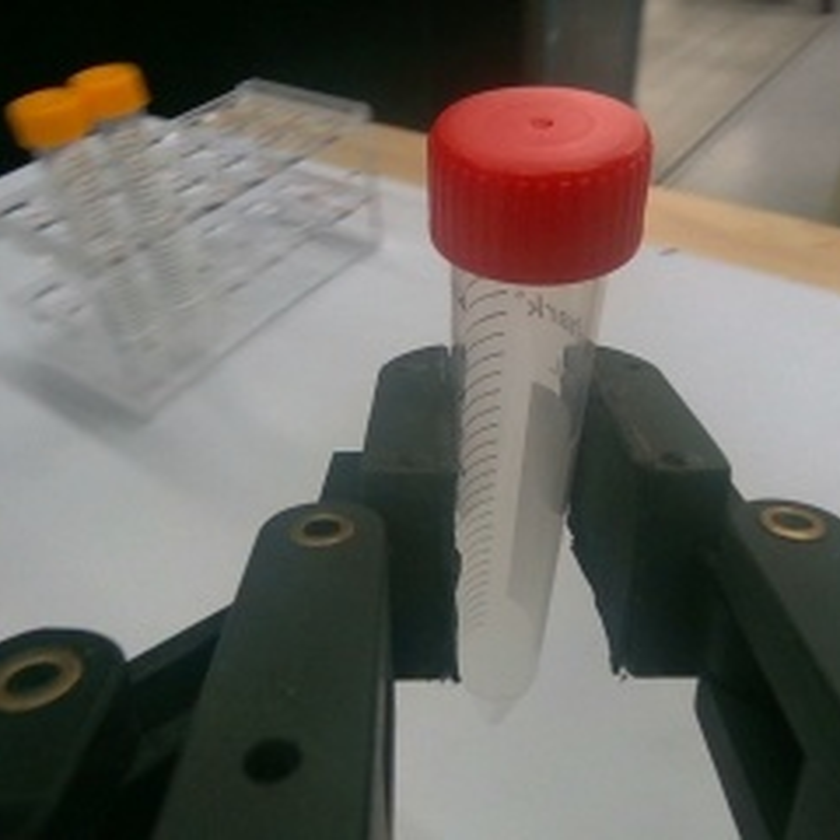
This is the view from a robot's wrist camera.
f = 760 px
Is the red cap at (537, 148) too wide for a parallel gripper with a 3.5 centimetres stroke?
No.
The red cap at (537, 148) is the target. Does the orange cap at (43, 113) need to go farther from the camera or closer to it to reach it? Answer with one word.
Closer.
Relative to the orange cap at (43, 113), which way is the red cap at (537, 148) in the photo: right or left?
Right.
